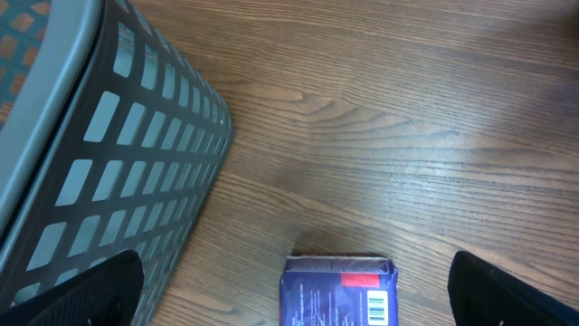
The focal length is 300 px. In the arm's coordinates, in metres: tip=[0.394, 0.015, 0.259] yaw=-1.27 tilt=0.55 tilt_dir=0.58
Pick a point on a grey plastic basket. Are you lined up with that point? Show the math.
Grey plastic basket: pixel (115, 131)
Going straight down, the gripper lands at: (327, 208)
Offset right in the picture ≈ -0.107 m
Offset up in the picture ≈ 0.055 m
Picture right, in the arm's axes = (cos(yaw), sin(yaw)) = (cos(-1.27), sin(-1.27)) = (0.296, -0.955)
Picture up, in the arm's axes = (-sin(yaw), cos(yaw)) = (0.955, 0.296)
Move = offset right × picture right + offset up × picture up = -0.107 × (0.296, -0.955) + 0.055 × (0.955, 0.296) = (0.021, 0.118) m
Goal = tip + move = (0.394, 0.015) + (0.021, 0.118) = (0.415, 0.133) m
Length of the move = √(0.021² + 0.118²) = 0.120 m
Lined up (within 0.02 m)? 0.120 ≥ 0.02, so no
